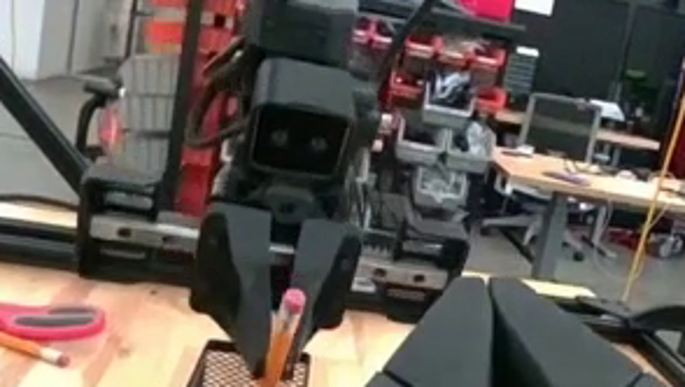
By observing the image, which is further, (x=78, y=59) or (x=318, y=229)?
(x=78, y=59)

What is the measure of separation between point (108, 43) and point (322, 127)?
4994 millimetres

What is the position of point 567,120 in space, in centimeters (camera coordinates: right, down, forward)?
(112.5, -36.7, 367.6)

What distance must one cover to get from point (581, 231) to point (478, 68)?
5.731ft

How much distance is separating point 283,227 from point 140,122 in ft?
7.808

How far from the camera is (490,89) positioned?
2346 millimetres

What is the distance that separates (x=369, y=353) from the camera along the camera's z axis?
2.114 ft

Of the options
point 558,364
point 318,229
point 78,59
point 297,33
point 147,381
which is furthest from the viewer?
point 78,59

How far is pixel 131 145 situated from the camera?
2660 mm

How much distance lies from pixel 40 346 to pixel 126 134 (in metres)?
2.210

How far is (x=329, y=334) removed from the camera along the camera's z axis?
2.194ft

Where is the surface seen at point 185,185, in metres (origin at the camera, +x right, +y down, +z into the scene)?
(-0.506, -0.028, 2.518)

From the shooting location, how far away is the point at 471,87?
7.604ft

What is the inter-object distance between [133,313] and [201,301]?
0.313 metres

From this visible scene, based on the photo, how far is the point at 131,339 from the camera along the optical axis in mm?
600

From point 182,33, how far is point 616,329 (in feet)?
6.694

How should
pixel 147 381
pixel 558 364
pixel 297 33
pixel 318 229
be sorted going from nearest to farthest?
pixel 558 364 → pixel 318 229 → pixel 297 33 → pixel 147 381

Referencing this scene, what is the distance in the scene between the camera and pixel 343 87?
35.3 cm

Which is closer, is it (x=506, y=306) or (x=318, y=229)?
(x=506, y=306)

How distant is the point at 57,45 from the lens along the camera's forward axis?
4986 millimetres

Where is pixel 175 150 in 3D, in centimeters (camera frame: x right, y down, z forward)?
(-53.8, -14.3, 252.4)

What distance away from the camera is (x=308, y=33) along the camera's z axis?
382 mm
